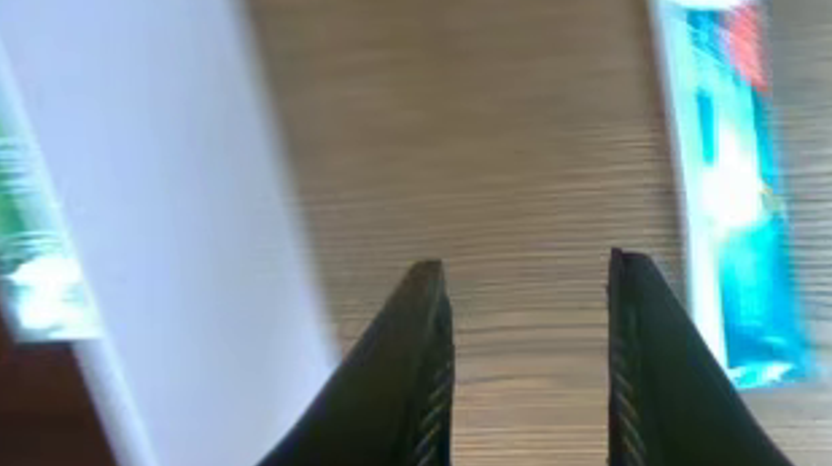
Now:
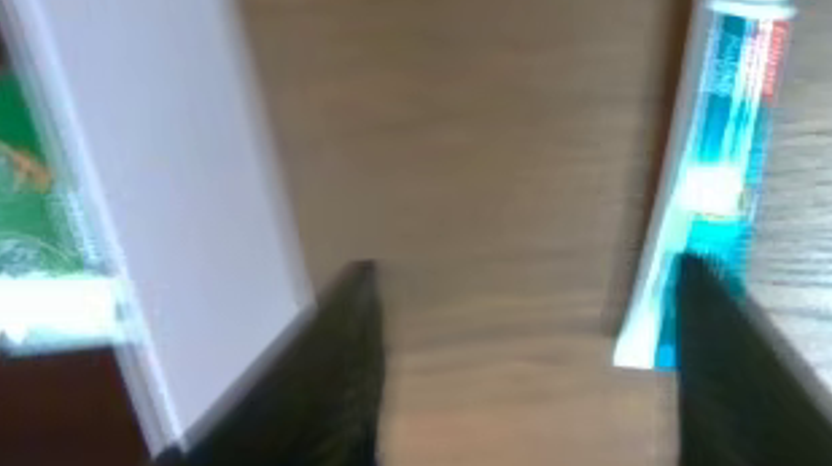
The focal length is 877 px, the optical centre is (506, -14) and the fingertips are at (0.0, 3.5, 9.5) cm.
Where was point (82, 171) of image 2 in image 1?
[38, 180]
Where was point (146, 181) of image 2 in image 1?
[117, 189]
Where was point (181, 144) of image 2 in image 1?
[166, 149]
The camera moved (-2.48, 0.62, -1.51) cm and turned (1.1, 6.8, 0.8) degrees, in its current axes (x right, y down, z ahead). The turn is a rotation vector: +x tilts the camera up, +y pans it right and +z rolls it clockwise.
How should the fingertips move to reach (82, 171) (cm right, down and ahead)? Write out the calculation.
In image 1: (38, 180)
Lens distortion: small
Without the rotation = (38, 180) rotated by (-1.1, -6.8, -0.8) degrees = (-105, 221)
Disparity in x = -105 - 82 = -187 px
Pixels from centre = -105 - 506 = -611 px
Depth = (focal length * move right - pixels from centre * move ahead) / disparity = (877 * (-2.48) - (-611) * (-1.51)) / (-187) = (-2174.96 - 922.61) / (-187) = -3097.57 / (-187) = 16.6 cm
Right of the camera = (x - centre x) * depth / focal length = (82 - 506) * 16.6 / 877 = -8.0 cm
Down from the camera = (y - centre y) * depth / focal length = (171 - (-14)) * 16.6 / 877 = 3.5 cm
From the fingertips = (right, down, depth) - fingertips = (-8.0, 3.5, 16.6) - (0.0, 3.5, 9.5) = (-8.0, 0.0, 7.1) cm
Is that point where the fingertips would close? no
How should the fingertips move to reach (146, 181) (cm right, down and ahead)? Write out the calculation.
In image 1: (117, 189)
Lens distortion: small
Without the rotation = (117, 189) rotated by (-1.1, -6.8, -0.8) degrees = (-14, 227)
Disparity in x = -14 - 146 = -160 px
Pixels from centre = -14 - 506 = -520 px
Depth = (focal length * move right - pixels from centre * move ahead) / disparity = (877 * (-2.48) - (-520) * (-1.51)) / (-160) = (-2174.96 - 785.2) / (-160) = -2960.16 / (-160) = 18.5 cm
Right of the camera = (x - centre x) * depth / focal length = (146 - 506) * 18.5 / 877 = -7.6 cm
Down from the camera = (y - centre y) * depth / focal length = (181 - (-14)) * 18.5 / 877 = 4.1 cm
From the fingertips = (right, down, depth) - fingertips = (-7.6, 4.1, 18.5) - (0.0, 3.5, 9.5) = (-7.6, 0.6, 9.0) cm
Is that point where the fingertips would close? no
